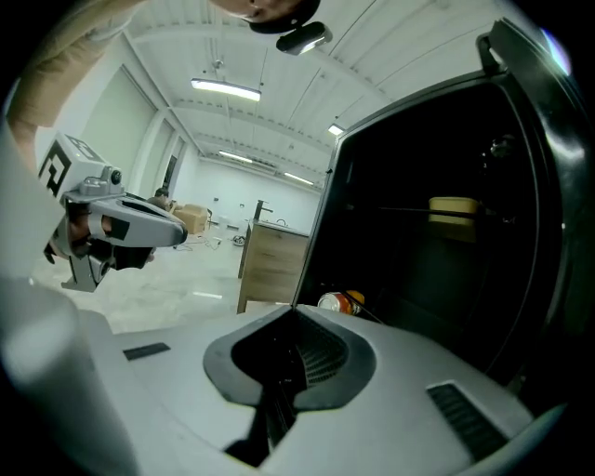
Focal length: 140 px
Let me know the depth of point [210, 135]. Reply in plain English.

That's 10.7 feet.

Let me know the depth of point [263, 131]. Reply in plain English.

That's 9.8 feet.

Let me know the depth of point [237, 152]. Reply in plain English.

That's 12.7 feet.

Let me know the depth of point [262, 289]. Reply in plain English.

That's 3.2 feet.

